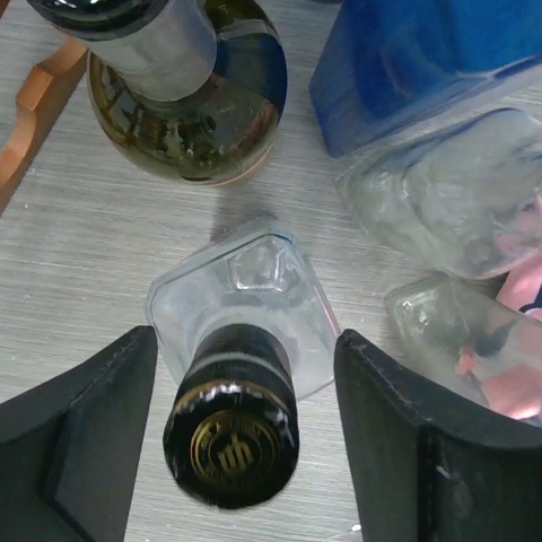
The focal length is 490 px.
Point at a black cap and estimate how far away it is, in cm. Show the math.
Location: (232, 443)
Edges: (171, 416), (296, 416)
Apparent size = 296 - 171 = 125 px
Real size ≈ 2.6 cm
Depth = focal length * real size / apparent size = 490 * 2.6 / 125 = 10.2 cm
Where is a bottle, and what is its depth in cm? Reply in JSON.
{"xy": [474, 197], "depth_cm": 16.3}
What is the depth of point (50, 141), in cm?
36.1
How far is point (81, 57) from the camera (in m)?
0.32
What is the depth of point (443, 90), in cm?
13.5
